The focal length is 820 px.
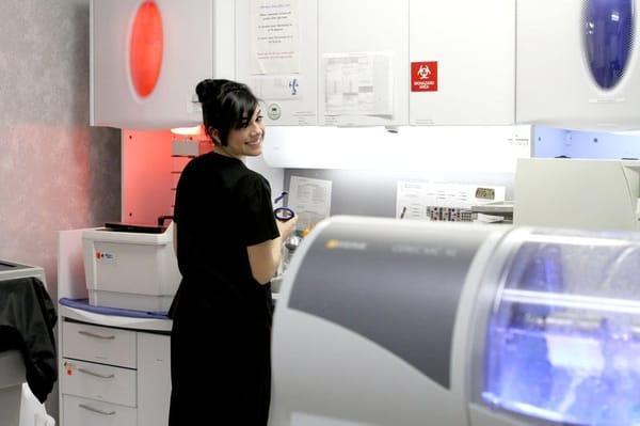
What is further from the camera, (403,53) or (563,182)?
(403,53)

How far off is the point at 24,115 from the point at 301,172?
1213 mm

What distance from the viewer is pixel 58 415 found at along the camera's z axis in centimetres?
366

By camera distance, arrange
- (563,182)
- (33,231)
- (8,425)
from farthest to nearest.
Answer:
1. (33,231)
2. (8,425)
3. (563,182)

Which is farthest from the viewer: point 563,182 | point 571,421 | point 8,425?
point 8,425

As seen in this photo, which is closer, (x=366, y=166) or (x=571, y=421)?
(x=571, y=421)

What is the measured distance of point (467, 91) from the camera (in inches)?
108

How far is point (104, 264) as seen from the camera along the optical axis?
10.4ft

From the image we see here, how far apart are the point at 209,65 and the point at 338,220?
2256mm

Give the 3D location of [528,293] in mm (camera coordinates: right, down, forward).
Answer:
(228, 88, 893)

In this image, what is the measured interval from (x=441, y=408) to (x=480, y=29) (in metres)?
2.06

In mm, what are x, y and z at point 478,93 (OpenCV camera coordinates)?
(527, -398, 2715)

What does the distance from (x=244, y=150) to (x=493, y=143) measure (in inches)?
40.7

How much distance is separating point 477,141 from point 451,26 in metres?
0.49

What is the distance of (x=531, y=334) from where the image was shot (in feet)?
2.89

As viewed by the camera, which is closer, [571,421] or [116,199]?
[571,421]

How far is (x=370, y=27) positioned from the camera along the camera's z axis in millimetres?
2879

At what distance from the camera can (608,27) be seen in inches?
97.9

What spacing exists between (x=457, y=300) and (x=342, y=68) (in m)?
2.16

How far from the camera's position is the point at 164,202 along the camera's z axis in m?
3.69

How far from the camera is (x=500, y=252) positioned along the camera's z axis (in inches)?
35.4

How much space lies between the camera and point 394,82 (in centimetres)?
286

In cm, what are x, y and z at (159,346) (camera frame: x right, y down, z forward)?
(-59, 49, 301)
